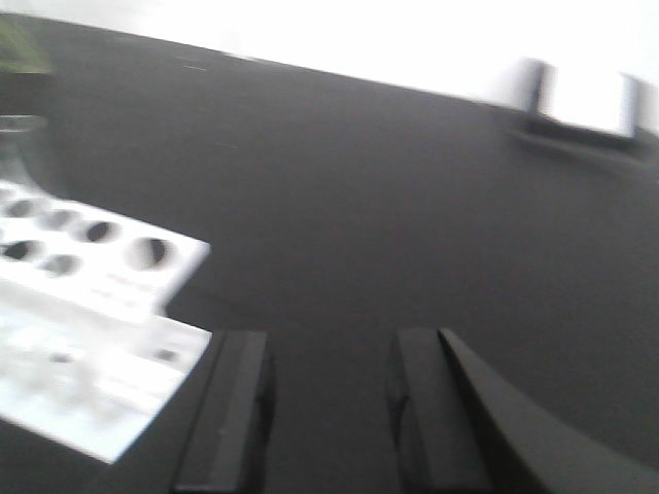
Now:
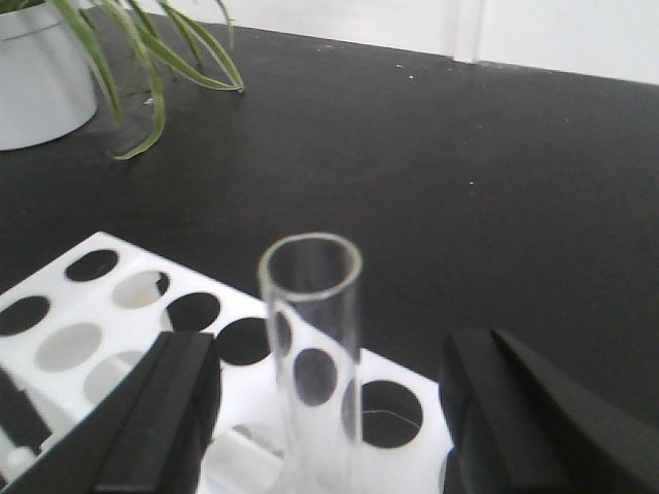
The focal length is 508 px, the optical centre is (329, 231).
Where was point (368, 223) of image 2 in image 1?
[141, 172]
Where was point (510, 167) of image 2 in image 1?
[254, 134]
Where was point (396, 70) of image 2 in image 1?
[184, 62]
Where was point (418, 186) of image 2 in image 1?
[185, 147]
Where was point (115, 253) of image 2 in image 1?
out of view
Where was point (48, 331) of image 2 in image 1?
out of view
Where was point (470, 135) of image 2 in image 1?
[231, 112]
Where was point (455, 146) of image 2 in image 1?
[219, 120]
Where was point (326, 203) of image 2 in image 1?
[110, 159]
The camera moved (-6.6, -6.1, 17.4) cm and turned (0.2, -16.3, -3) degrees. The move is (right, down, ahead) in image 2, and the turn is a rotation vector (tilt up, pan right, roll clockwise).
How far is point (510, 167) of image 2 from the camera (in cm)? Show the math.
In image 1: (254, 134)
Lens distortion: small
With the camera's turn undone = (254, 134) rotated by (-0.2, 16.3, 3) degrees = (405, 136)
Parallax in x = 405 − 510 = -105 px
Pixels from centre = 405 − 329 = 76 px
Depth = (focal length × move right − pixels from centre × move ahead) ÷ parallax = (508 × (-6.6) − 76 × 17.4) ÷ (-105) = (-3352.8 − 1322.4) ÷ (-105) = -4675.2 ÷ (-105) = 44.5 cm
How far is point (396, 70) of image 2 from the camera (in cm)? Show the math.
In image 1: (184, 62)
Lens distortion: small
With the camera's turn undone = (184, 62) rotated by (-0.2, 16.3, 3) degrees = (341, 67)
Parallax in x = 341 − 396 = -55 px
Pixels from centre = 341 − 329 = 12 px
Depth = (focal length × move right − pixels from centre × move ahead) ÷ parallax = (508 × (-6.6) − 12 × 17.4) ÷ (-55) = (-3352.8 − 208.8) ÷ (-55) = -3561.6 ÷ (-55) = 64.8 cm
